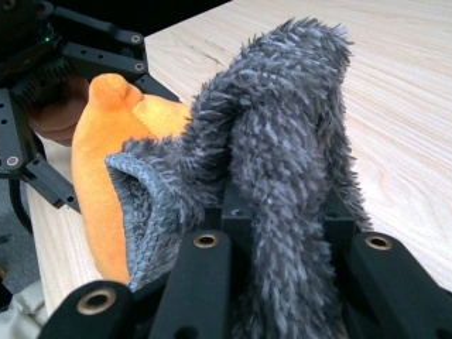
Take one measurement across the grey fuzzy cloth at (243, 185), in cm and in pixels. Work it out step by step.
Actual span ~ 8.1 cm
Endpoints: (120, 199), (354, 174)
Span in the image = sqrt((354 - 120)**2 + (199 - 174)**2) = 235 px
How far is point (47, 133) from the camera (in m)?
0.217
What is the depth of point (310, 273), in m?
0.068
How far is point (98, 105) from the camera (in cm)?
13.2
